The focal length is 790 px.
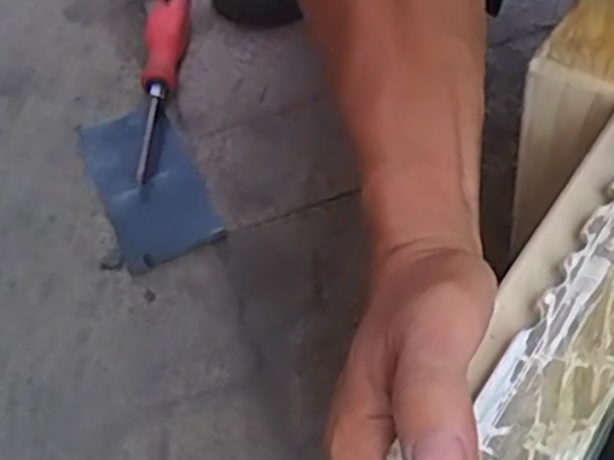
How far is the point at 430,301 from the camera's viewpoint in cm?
24.6

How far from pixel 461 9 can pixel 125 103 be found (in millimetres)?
359

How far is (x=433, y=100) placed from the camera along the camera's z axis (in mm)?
316

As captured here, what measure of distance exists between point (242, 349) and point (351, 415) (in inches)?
8.33

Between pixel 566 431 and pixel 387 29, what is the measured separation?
0.172 metres

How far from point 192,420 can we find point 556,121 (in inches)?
9.97

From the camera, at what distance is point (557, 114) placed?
1.219ft

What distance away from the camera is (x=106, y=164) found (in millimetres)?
581

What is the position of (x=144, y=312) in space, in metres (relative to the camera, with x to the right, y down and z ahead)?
(-0.099, 0.051, 0.498)

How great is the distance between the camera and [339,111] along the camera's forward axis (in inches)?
22.83

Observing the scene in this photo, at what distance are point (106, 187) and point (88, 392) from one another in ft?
0.531

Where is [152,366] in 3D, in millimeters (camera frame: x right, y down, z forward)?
(-89, 81, 470)

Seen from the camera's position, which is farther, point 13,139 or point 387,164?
point 13,139

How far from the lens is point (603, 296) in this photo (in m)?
0.262

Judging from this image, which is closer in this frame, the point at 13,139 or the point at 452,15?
the point at 452,15

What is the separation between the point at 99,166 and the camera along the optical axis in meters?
0.582

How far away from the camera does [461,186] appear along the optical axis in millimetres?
310

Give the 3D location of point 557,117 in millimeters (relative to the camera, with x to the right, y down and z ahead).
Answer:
(122, -54, 373)

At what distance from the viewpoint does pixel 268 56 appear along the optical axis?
0.643 meters

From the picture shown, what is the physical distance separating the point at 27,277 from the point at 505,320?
0.359 meters
